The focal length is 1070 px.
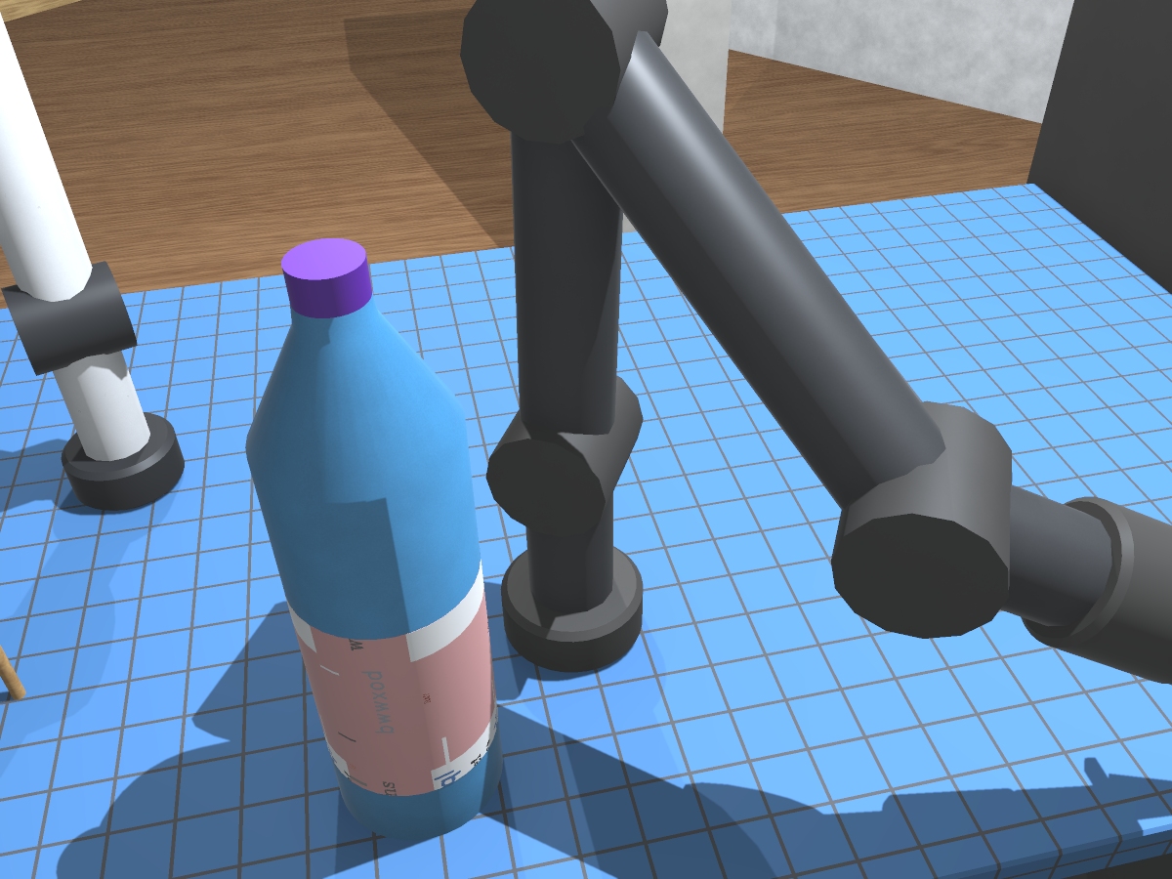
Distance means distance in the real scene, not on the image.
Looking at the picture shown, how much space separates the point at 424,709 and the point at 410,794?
6.3cm

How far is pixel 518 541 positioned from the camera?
71.4 centimetres

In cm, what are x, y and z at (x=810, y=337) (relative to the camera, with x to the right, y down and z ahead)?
(8.5, -3.9, 40.5)

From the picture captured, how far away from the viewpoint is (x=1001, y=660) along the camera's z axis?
0.630m

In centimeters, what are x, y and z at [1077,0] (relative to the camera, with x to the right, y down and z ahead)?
(46.0, -41.0, 100.3)

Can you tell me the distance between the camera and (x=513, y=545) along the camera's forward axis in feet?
2.332

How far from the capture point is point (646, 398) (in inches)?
32.83

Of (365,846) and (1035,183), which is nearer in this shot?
(365,846)

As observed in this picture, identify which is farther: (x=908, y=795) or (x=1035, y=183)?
(x=1035, y=183)

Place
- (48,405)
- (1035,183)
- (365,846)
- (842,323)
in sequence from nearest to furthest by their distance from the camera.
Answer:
(842,323) < (365,846) < (48,405) < (1035,183)

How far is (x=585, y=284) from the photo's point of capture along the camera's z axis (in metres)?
0.481

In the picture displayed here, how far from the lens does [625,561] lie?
649 millimetres

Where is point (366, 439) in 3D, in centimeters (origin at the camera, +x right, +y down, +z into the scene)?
(-8.1, 0.0, 39.7)

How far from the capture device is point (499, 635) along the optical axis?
651 mm

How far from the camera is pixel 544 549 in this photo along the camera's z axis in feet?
1.938

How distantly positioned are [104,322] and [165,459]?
11.4cm

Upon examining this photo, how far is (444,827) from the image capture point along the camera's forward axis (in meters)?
0.546

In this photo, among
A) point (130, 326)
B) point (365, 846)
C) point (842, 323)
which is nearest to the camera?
point (842, 323)

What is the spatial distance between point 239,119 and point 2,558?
269.8 centimetres

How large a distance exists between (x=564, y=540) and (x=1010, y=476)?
0.241 meters

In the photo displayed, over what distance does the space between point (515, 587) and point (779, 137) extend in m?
2.581

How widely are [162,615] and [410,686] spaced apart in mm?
271
